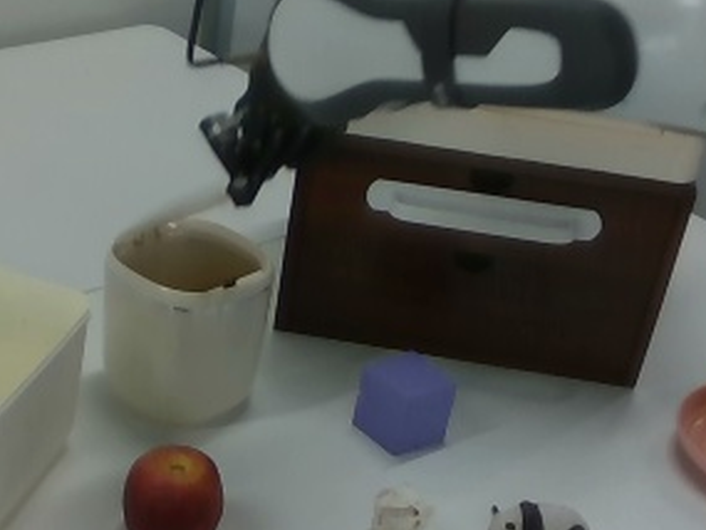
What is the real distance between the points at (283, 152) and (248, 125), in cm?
5.3
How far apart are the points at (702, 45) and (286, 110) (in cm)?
39.4
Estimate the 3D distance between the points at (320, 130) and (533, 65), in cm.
39.3
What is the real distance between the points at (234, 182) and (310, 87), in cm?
29.5
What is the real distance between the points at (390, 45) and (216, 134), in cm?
28.0
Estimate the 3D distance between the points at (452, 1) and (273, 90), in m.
0.278
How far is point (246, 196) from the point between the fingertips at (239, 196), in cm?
1.7
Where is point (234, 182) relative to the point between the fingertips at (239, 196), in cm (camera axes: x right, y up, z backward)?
-0.5, 0.9, 2.3
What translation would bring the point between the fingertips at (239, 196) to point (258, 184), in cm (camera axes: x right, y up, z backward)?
1.5, 0.7, 2.4
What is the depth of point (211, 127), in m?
1.128
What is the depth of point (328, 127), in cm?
117.5
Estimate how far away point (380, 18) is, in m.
0.862
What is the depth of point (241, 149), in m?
1.181
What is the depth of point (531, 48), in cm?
79.5
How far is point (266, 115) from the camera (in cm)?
112.1
